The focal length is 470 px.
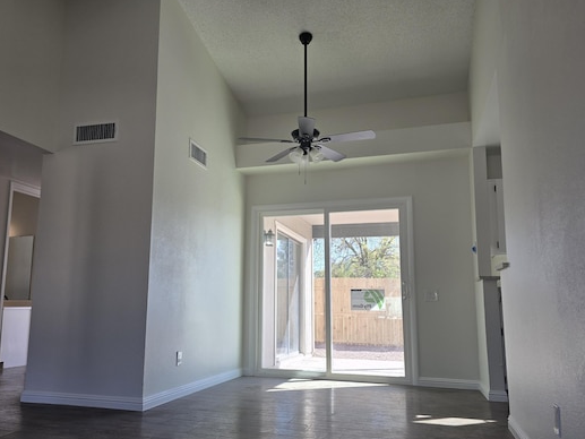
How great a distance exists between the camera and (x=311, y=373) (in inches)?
219

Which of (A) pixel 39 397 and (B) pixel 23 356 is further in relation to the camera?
(B) pixel 23 356

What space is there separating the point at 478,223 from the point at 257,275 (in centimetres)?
263

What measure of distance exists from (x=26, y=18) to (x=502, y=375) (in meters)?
5.23

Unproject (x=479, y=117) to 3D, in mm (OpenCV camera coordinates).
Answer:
(1732, -948, 4519)

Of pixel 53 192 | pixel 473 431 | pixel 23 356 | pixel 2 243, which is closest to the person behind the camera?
pixel 473 431

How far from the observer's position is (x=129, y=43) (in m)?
4.15

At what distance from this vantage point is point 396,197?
5610 millimetres

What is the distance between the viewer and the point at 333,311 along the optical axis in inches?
222

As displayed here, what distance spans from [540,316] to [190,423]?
2.31 m

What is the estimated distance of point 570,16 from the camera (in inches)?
69.0

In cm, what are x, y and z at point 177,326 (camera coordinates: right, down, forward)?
(-104, 96, 414)

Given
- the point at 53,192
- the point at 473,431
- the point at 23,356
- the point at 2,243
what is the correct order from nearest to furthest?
the point at 473,431 < the point at 53,192 < the point at 2,243 < the point at 23,356

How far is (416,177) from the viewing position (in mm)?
5585

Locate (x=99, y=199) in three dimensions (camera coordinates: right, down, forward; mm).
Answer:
(-1661, -169, 3964)

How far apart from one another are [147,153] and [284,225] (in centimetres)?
255

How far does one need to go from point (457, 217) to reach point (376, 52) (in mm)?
2000

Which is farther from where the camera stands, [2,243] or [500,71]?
[2,243]

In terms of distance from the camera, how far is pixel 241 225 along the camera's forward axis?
19.6 feet

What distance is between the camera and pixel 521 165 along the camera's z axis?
2678 millimetres

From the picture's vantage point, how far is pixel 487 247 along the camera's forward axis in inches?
182

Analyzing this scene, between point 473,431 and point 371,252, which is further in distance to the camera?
point 371,252

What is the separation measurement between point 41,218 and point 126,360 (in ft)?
4.86
